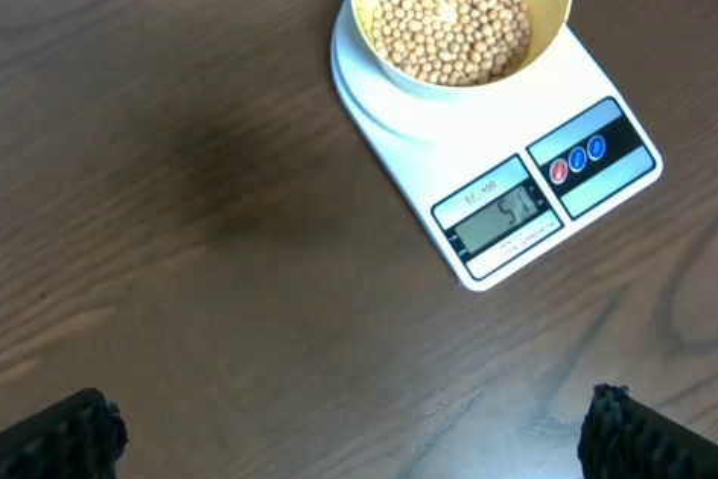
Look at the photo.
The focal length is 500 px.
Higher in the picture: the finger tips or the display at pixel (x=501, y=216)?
the display at pixel (x=501, y=216)

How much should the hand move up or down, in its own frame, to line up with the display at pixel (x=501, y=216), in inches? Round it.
down by 2 in

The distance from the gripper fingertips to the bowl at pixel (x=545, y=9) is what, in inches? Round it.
11 in

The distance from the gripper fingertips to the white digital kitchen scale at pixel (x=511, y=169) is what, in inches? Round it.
10 in

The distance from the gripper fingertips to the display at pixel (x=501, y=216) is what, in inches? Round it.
9 in

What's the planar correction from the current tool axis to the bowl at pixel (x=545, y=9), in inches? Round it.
right by 4 in and up by 3 in

